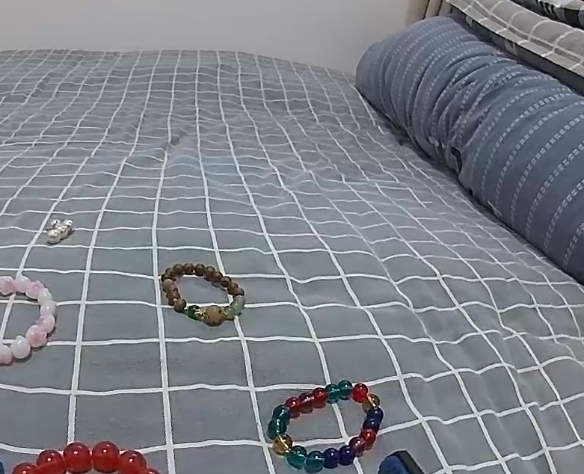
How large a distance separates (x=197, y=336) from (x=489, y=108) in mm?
578

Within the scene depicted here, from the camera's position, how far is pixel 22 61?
95.2 centimetres

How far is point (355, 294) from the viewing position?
1.149ft

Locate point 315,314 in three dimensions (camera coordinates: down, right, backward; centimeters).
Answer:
(5.3, 1.7, -31.5)

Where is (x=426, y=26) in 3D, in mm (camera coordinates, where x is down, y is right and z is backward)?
(-468, 310, -913)

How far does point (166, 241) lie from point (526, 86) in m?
0.565

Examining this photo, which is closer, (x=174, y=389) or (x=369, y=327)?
(x=174, y=389)

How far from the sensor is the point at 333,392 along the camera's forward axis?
0.255 m

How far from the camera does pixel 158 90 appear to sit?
0.905 metres

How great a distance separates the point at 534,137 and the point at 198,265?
46.4 centimetres

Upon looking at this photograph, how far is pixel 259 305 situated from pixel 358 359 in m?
0.077

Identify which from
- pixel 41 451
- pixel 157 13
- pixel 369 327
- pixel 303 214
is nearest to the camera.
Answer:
pixel 41 451

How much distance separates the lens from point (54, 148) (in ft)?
1.858

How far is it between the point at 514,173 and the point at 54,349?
0.563 metres

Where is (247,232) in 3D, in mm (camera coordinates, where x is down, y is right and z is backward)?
(-4, -39, -408)

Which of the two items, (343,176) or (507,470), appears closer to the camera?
(507,470)

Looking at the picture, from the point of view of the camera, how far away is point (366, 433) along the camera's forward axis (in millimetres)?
233

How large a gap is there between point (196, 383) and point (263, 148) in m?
0.505

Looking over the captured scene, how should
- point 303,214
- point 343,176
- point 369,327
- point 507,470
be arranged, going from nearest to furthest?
1. point 507,470
2. point 369,327
3. point 303,214
4. point 343,176

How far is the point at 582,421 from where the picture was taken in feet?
0.913

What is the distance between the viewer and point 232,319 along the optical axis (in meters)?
0.292

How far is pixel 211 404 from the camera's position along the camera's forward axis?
0.227 m

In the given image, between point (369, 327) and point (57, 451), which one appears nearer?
point (57, 451)
